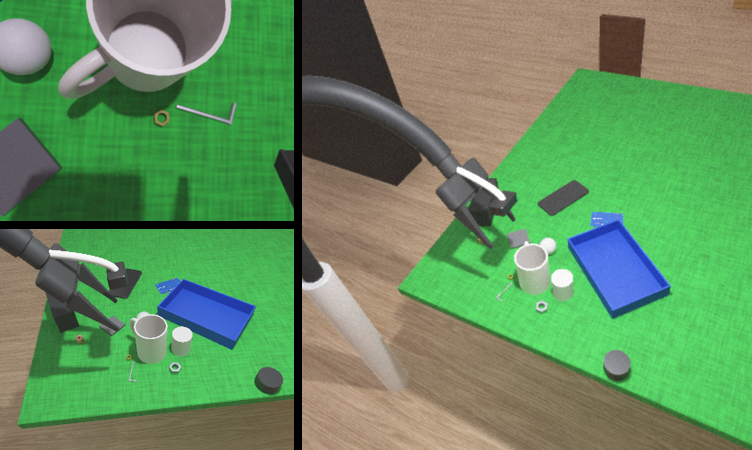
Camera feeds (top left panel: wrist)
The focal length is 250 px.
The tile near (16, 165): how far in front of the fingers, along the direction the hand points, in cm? 7.3
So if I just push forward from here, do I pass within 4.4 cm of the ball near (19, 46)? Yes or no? No.
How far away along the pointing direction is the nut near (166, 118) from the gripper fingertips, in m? 0.110
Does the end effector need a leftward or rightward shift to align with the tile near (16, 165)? left
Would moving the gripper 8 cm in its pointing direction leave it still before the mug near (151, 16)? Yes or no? Yes.
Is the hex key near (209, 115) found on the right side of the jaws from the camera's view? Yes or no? Yes.
